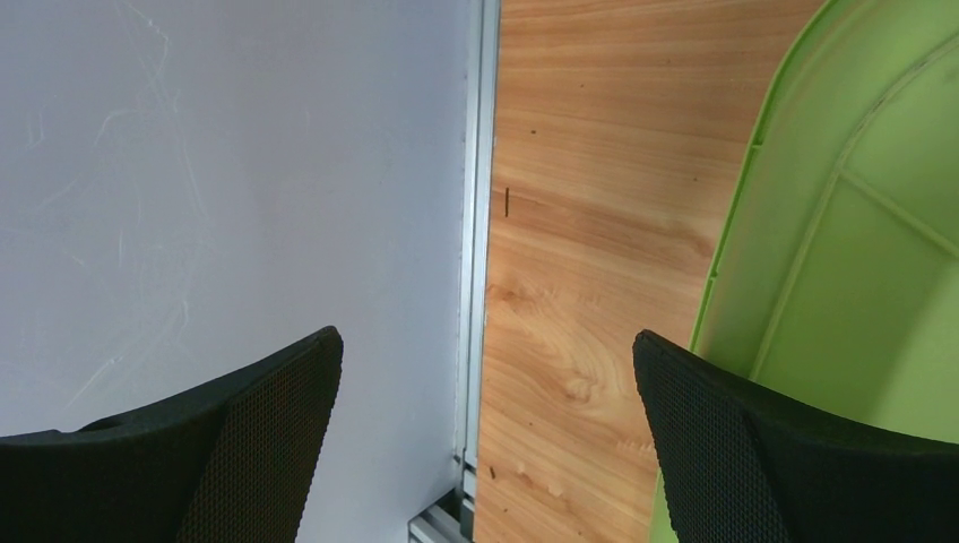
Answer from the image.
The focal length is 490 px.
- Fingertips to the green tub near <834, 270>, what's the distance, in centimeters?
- My estimate: 11.6 cm.
